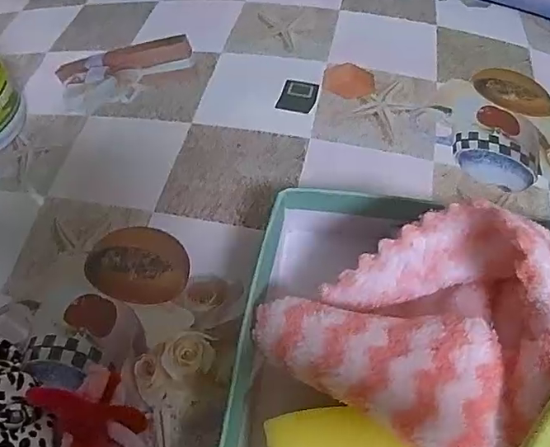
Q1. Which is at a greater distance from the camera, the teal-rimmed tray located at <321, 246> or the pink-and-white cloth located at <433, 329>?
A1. teal-rimmed tray

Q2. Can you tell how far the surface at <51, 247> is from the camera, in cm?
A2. 24

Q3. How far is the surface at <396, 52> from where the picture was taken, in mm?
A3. 303

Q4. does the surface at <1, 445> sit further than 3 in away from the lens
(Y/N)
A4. Y

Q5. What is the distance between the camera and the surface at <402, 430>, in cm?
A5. 14

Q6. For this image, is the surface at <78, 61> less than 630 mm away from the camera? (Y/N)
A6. Y

